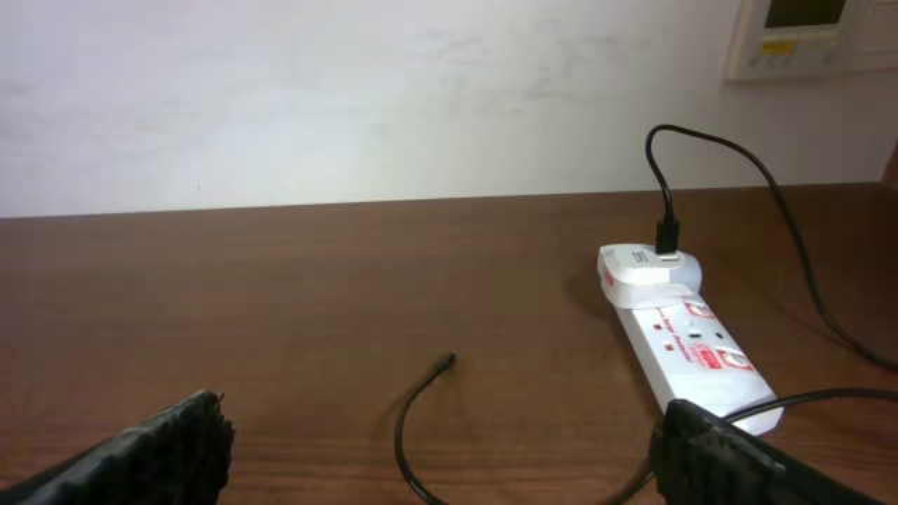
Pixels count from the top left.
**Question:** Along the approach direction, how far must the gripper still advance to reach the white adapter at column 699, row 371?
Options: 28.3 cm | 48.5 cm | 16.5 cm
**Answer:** 16.5 cm

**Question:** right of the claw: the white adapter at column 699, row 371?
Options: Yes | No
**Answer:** Yes

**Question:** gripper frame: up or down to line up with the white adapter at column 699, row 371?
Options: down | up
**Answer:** down

